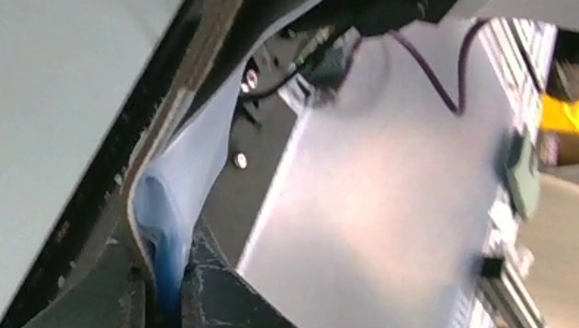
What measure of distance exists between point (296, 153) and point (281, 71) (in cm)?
7.0

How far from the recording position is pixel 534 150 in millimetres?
894

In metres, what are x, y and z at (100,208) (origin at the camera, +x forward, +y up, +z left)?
(0.347, -0.025, 0.107)

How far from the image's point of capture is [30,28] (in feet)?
1.01

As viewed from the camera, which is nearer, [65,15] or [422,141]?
[65,15]

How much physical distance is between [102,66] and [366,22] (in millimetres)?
165

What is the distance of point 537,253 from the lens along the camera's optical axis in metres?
1.39

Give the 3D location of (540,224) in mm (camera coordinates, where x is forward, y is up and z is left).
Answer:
(1427, -123, -507)

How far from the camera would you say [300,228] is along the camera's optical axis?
500 millimetres

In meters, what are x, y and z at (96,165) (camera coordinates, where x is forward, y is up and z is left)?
(0.345, -0.001, 0.109)

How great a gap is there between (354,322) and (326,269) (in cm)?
6.4

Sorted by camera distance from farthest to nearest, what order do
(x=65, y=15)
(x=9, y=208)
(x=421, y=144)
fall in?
(x=421, y=144) > (x=65, y=15) > (x=9, y=208)

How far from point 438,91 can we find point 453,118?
0.152 feet

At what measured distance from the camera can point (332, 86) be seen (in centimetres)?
53.0

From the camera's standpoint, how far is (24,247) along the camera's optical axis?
30.7 cm

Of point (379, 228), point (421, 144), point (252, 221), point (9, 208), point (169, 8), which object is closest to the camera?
point (9, 208)

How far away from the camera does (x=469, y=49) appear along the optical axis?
766 millimetres

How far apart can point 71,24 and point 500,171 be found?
2.115 ft

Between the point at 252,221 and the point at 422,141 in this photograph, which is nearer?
the point at 252,221

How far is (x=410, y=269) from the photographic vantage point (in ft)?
2.12

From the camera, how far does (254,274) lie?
0.45 metres

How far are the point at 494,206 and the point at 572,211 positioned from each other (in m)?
0.68

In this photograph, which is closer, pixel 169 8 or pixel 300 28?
pixel 169 8
